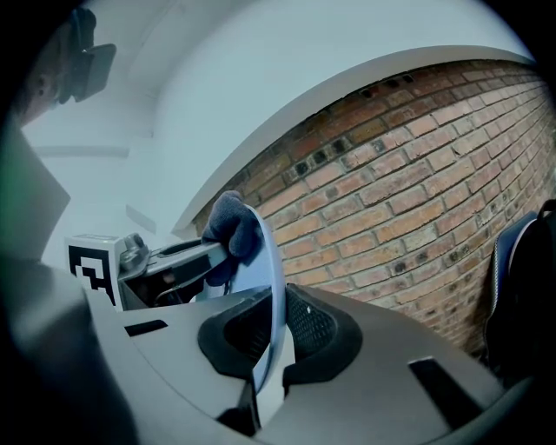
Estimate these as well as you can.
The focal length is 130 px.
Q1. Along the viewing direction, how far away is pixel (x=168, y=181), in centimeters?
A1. 49.5 cm

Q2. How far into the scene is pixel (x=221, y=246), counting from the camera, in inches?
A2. 6.0 in

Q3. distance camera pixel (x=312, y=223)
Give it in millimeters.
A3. 419 mm

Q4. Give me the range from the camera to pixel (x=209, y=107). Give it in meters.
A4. 0.330 m

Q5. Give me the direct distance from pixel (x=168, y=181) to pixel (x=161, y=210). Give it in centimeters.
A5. 21.5 cm

